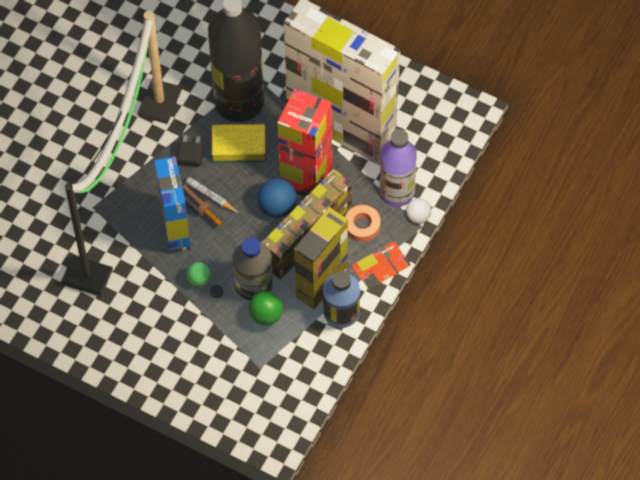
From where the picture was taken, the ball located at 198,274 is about four hundred thirteen centimetres away.
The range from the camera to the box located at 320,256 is four hundred centimetres.
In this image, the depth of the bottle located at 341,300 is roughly four hundred five centimetres.
